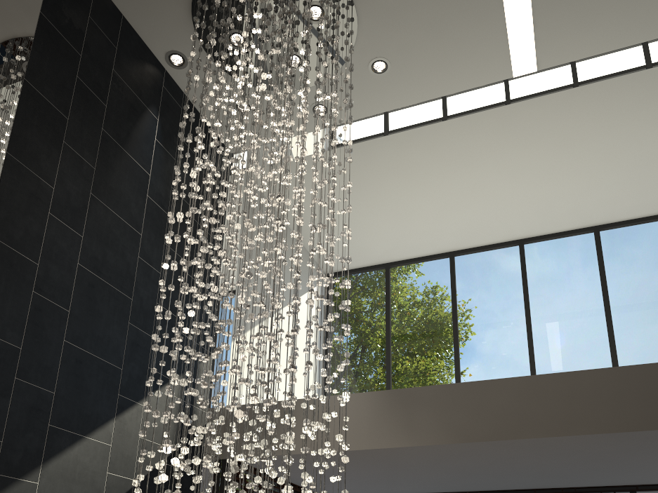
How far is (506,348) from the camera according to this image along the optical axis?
281 inches

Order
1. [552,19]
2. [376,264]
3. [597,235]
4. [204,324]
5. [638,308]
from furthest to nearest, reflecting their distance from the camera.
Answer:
[376,264] → [597,235] → [638,308] → [552,19] → [204,324]

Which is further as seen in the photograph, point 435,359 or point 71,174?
point 435,359

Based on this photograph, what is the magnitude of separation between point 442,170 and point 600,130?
1.54 metres

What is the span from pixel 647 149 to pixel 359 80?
300 centimetres

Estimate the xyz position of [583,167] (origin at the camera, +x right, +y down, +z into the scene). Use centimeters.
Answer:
(266, -79, 666)

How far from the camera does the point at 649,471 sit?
523 cm

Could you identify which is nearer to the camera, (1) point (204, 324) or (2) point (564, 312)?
(1) point (204, 324)

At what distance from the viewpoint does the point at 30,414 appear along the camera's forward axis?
3.43 meters

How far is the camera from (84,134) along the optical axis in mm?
4516

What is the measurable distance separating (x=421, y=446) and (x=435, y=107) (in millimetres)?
3154

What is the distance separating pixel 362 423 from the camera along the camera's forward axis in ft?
16.0

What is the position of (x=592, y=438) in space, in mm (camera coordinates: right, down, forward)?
(1954, 1397, 4278)

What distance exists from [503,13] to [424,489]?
4.52 m

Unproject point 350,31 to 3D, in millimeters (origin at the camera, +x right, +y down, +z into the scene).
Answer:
(170, -1608, 5175)

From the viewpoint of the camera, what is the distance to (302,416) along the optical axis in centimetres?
510

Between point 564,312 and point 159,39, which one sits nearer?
point 159,39

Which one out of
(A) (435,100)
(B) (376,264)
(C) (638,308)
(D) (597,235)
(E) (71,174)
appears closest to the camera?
(E) (71,174)

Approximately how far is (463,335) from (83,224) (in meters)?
4.75

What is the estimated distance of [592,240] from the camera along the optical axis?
7461mm

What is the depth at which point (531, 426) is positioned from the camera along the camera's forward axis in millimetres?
4365

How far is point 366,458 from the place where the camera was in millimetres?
5012

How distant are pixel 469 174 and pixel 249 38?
2684 millimetres
